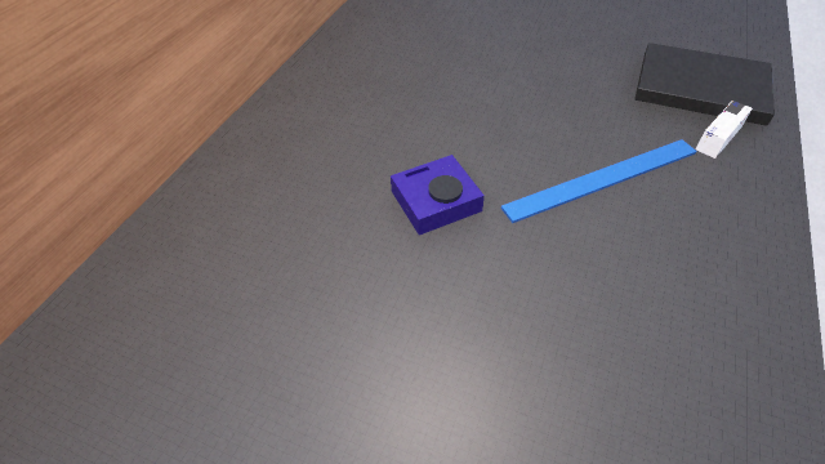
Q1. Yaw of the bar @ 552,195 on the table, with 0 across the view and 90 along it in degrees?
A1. 24

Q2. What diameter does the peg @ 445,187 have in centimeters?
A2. 4

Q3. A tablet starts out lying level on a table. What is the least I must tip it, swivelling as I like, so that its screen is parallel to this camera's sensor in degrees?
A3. 40

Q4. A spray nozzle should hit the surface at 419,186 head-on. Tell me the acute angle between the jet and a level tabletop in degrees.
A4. 90

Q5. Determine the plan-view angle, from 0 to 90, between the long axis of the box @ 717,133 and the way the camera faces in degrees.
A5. 46

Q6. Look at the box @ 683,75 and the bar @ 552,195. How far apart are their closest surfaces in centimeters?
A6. 8

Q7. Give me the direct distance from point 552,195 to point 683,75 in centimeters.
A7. 32

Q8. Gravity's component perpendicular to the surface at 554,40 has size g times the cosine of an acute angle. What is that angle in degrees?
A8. 0

